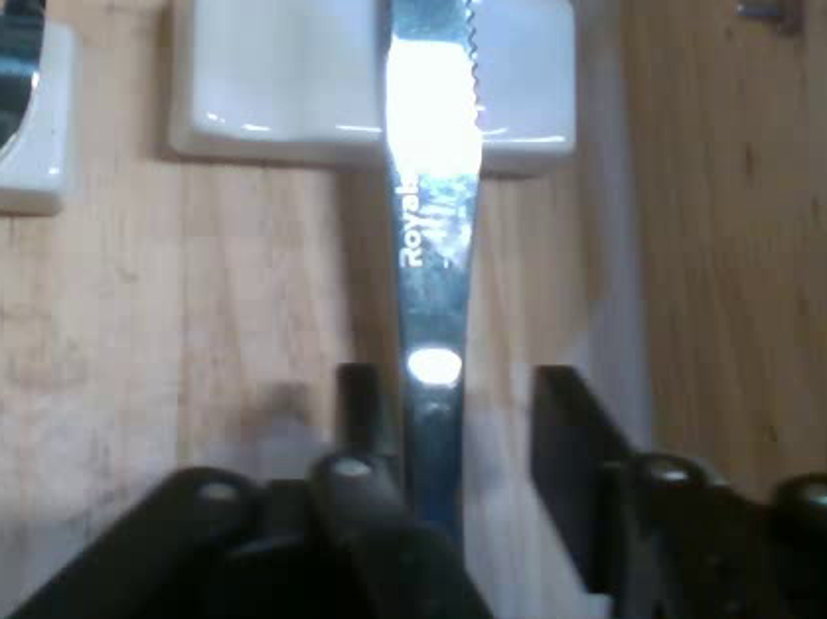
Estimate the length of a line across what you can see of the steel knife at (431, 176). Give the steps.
Actual size ≈ 1.6 cm
Edges: (390, 178), (479, 174)
Size in the image = √((479 − 390)² + (178 − 174)²) = 89 px
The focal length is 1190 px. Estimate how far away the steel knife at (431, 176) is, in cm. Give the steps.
Depth = focal length × actual size / size in the image = 1190 × 1.6 / 89 = 21.4 cm
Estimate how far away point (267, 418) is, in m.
0.220
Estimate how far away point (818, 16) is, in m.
0.195
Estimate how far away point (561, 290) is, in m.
0.234
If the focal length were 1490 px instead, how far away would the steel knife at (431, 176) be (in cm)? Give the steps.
Depth = focal length × actual size / size in the image = 1490 × 1.6 / 89 = 26.8 cm
